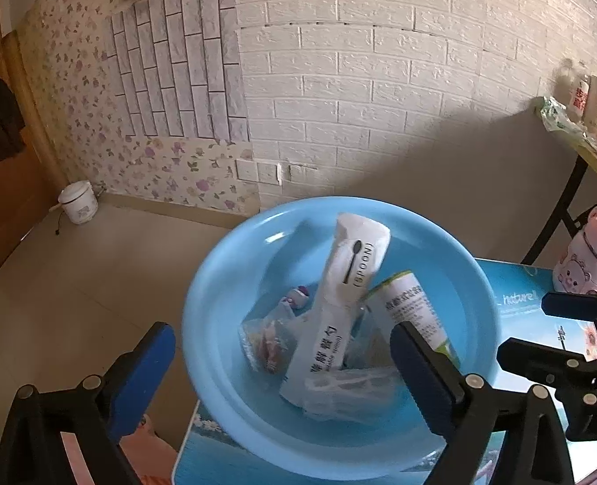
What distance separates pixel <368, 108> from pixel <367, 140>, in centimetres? 10.3 centimetres
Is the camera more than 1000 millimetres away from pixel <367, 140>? no
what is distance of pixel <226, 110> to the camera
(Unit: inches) 32.1 inches
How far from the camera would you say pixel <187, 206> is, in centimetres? 121.0 centimetres
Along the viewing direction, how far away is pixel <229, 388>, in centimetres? 15.7 centimetres
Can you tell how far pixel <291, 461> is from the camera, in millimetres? 111 millimetres
